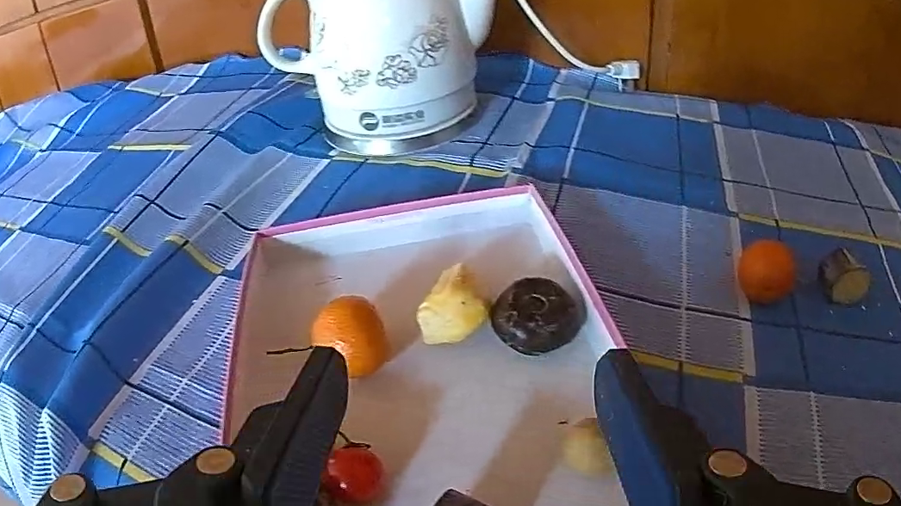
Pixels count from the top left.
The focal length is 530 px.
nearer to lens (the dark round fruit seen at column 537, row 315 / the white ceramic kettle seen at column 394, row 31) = dark round fruit
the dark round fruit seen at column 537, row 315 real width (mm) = 42
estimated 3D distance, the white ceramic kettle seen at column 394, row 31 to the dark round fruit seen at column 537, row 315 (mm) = 264
